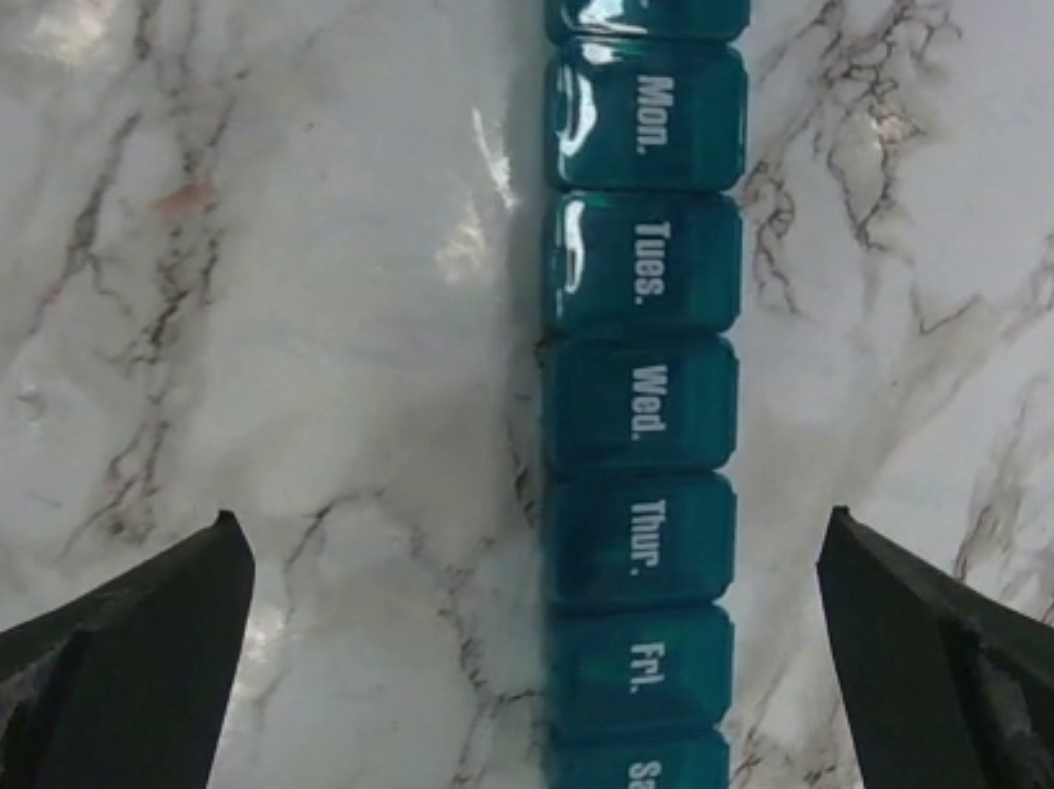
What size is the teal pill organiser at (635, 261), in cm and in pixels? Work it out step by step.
Physical size: about 4.0 cm
Edge pixels: (545, 262), (740, 262)
Size in pixels = 740 - 545 = 195 px
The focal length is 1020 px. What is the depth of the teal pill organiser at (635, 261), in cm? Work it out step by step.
Distance = focal length * physical size / size in pixels = 1020 * 4.0 / 195 = 20.9 cm
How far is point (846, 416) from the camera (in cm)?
24.5
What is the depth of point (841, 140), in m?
0.233
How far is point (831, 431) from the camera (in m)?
0.245
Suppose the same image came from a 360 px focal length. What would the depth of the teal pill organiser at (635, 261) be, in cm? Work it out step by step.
Distance = focal length * physical size / size in pixels = 360 * 4.0 / 195 = 7.4 cm
